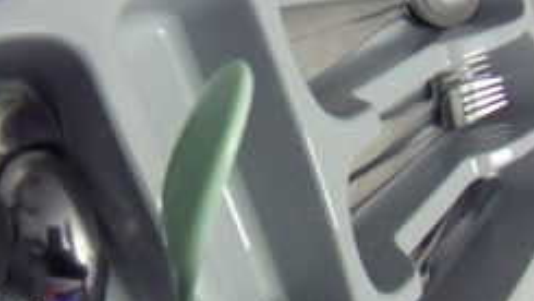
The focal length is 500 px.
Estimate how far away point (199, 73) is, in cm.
15.3
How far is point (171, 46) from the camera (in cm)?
15.1
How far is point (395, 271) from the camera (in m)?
0.18
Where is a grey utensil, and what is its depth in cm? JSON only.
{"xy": [62, 256], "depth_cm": 13.1}
